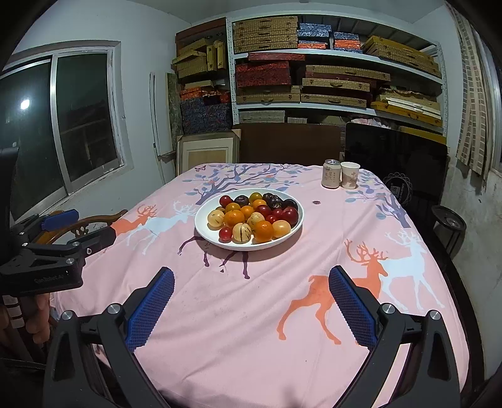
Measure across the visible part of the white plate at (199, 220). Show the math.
True size: about 25.1 cm
Edges: (194, 221), (303, 217)
Size in the image = sqrt((303 - 194)^2 + (221 - 217)^2) = 109 px
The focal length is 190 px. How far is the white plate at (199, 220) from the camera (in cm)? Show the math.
Depth = focal length * true size / size in the image = 190 * 25.1 / 109 = 43.8 cm
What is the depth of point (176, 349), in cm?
19.8
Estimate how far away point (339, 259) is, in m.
0.332
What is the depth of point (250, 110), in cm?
148.7
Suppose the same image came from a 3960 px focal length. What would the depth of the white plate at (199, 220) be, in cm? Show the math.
Depth = focal length * true size / size in the image = 3960 * 25.1 / 109 = 911.9 cm
